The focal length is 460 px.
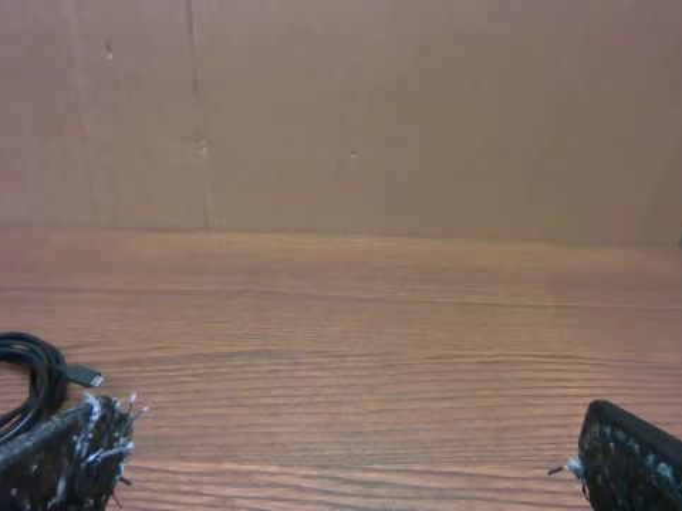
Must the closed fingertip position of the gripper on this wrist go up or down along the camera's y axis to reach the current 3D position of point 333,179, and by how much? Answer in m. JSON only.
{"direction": "up", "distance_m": 0.134}

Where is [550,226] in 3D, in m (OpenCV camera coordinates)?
(0.291, -0.040, 0.627)

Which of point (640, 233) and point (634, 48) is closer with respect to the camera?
point (634, 48)

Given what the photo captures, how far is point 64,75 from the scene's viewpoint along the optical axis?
0.561 m

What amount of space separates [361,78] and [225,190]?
229 millimetres

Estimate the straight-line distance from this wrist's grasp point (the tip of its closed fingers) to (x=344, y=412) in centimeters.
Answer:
26.2

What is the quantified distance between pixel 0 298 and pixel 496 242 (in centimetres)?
58.3

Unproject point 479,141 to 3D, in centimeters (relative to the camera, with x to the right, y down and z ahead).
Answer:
(17.7, -14.6, 58.0)

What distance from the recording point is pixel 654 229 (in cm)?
62.5

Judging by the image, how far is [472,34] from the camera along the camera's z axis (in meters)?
0.529

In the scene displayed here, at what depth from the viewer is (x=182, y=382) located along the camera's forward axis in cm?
37.0

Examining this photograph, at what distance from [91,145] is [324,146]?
11.73 inches

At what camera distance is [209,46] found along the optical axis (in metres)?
0.543

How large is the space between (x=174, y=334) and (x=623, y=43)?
59.3 centimetres

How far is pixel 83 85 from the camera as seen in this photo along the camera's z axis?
1.855 feet

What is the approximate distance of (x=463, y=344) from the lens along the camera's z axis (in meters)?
0.419

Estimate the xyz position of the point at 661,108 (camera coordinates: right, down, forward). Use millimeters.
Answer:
(402, -184, 557)

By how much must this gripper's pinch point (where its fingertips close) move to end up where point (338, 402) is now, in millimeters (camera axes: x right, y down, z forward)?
(-5, 78, 258)

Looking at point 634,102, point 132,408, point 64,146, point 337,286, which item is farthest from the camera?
point 64,146

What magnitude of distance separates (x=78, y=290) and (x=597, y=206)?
2.118ft

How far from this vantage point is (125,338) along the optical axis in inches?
16.46

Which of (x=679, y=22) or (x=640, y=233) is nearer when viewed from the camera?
(x=679, y=22)

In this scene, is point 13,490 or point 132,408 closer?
point 13,490

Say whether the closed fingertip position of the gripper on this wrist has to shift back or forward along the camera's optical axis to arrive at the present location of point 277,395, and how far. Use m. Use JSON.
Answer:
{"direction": "forward", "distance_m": 0.263}

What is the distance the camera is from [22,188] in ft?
2.042

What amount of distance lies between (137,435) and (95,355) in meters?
0.109

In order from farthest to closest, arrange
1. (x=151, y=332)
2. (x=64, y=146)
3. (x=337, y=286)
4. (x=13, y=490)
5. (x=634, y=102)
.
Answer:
(x=64, y=146), (x=634, y=102), (x=337, y=286), (x=151, y=332), (x=13, y=490)
